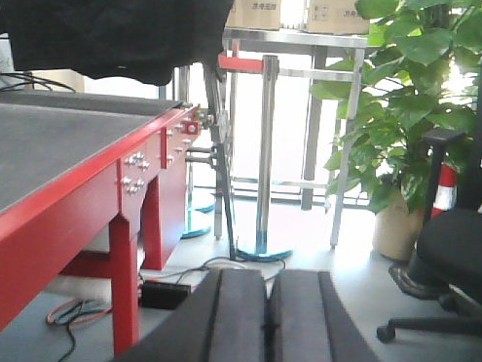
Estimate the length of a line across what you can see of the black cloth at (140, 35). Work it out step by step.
Physical span ≈ 46.3 cm
Endpoints: (9, 35), (221, 35)
Apparent span = 221 − 9 = 212 px
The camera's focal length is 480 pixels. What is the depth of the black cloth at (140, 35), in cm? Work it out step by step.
Depth = focal length × physical span ÷ apparent span = 480 × 46.3 ÷ 212 = 104.8 cm
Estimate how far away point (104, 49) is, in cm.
104.9
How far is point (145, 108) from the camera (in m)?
1.135
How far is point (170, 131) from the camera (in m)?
1.020
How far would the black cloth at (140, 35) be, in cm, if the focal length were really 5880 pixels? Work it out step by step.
Depth = focal length × physical span ÷ apparent span = 5880 × 46.3 ÷ 212 = 1284.2 cm
